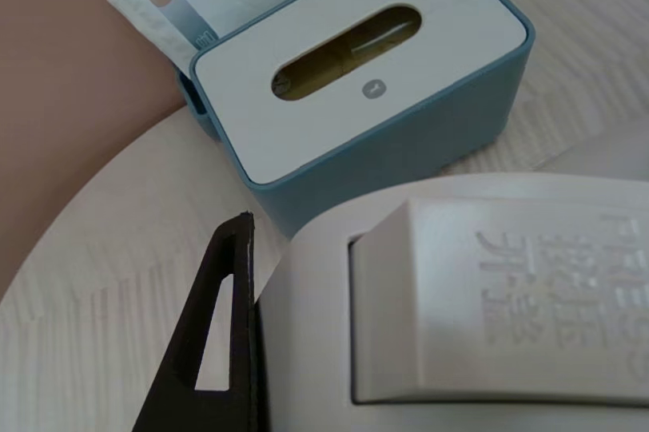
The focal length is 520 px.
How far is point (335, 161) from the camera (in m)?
0.290
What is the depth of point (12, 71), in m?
0.371
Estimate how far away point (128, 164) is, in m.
0.445
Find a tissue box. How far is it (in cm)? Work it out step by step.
Pixel: (356, 87)
Opposite edges: (232, 160), (510, 3)
Size in the image = √((510 − 232)² + (160 − 3)²) = 319 px
Physical size ≈ 17.3 cm
Distance from the camera = focal length × physical size ÷ size in the image = 520 × 17.3 ÷ 319 = 28.2 cm
